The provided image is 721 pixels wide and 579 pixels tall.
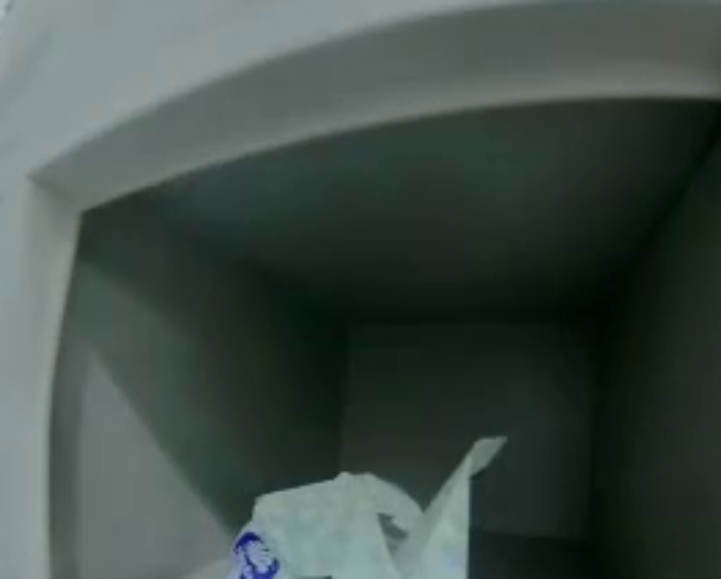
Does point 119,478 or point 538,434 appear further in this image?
point 538,434

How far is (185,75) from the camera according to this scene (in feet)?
0.40

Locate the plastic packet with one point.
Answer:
[355,539]

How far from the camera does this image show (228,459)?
0.978 ft

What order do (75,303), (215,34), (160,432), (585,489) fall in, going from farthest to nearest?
(585,489)
(160,432)
(75,303)
(215,34)

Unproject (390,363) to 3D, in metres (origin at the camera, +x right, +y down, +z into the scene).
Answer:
(0.036, 0.088, 0.489)

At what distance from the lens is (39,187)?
0.515ft

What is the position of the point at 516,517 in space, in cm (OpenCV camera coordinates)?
(17.3, 24.3, 38.7)

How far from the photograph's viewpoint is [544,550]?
1.104ft

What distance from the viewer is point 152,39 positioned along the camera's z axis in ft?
0.46

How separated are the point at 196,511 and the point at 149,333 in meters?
0.13

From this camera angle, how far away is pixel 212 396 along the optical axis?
0.29 meters

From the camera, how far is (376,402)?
0.48 metres

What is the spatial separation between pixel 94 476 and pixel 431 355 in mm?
368

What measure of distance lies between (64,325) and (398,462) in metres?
0.38

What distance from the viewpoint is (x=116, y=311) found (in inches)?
8.72

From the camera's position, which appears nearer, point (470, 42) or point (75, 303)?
point (470, 42)

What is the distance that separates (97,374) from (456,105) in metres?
0.21
